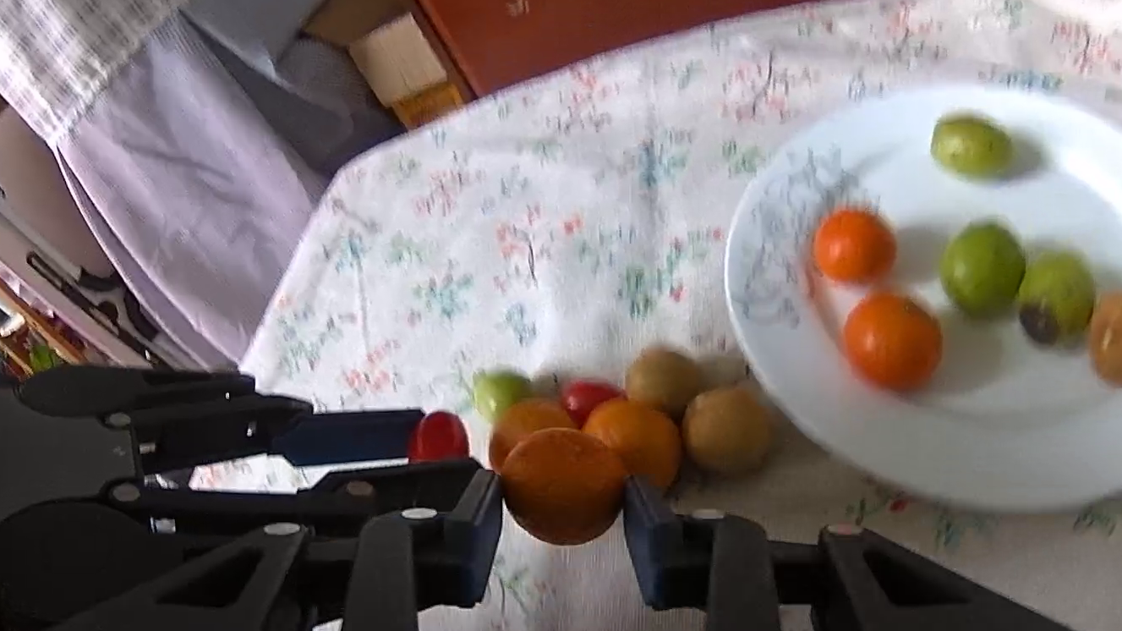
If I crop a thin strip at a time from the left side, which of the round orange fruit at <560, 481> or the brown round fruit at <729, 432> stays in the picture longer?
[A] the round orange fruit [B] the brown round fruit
B

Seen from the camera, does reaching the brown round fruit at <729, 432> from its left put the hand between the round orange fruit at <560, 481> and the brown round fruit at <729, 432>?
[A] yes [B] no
A

